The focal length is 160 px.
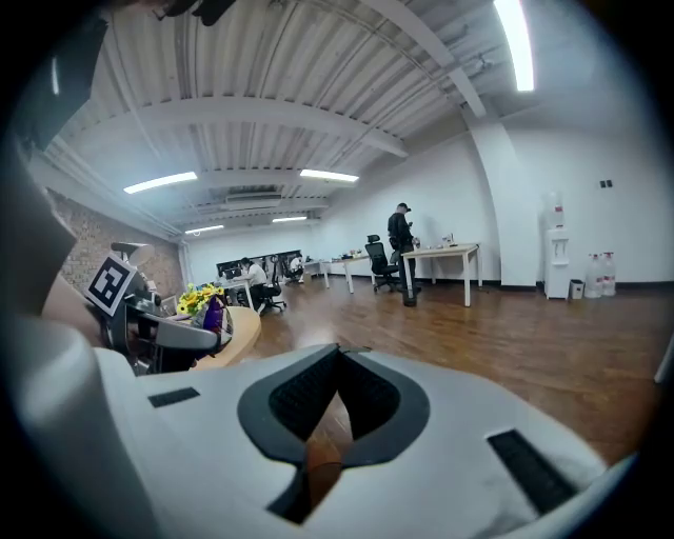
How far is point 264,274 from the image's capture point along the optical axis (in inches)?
111.58

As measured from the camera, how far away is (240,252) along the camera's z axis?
4765 mm

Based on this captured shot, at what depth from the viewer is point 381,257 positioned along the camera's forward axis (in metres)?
3.232

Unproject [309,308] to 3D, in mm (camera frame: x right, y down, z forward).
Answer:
(-517, 743, 2764)

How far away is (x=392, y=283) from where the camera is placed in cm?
329.4

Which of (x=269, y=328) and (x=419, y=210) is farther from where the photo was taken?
(x=419, y=210)

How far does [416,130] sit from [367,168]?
1559mm

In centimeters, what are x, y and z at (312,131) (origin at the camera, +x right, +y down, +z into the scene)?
(-40.5, -214.7, 203.1)

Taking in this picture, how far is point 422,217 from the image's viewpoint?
2763 millimetres

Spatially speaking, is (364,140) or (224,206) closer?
(364,140)

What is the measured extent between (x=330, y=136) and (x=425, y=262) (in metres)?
2.939

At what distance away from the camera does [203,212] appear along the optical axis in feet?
11.097

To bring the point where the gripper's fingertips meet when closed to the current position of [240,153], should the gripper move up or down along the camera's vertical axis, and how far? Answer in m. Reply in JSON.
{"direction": "up", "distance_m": 1.978}

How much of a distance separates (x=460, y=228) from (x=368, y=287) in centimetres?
218.3

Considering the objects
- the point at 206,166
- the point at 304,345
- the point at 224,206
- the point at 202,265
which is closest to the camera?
the point at 304,345

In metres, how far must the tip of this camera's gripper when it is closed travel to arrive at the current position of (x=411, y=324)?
1.786

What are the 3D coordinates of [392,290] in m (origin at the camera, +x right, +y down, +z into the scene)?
(1.060, 0.442, 3.000)

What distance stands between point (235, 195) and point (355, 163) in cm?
290.7

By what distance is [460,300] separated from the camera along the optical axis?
1.829 m

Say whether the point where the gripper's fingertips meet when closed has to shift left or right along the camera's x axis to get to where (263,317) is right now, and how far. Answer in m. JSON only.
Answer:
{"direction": "left", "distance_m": 1.329}

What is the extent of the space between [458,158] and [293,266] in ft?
17.494

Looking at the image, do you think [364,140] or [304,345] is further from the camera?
[364,140]

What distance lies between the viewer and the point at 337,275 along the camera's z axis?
5980 mm

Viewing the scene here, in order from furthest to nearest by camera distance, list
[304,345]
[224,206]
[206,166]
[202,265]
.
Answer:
[202,265] → [224,206] → [206,166] → [304,345]

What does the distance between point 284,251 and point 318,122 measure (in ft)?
14.409

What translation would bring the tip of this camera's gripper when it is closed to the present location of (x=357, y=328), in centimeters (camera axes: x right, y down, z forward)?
(23.4, 66.3, 166.5)

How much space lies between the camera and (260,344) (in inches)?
66.57
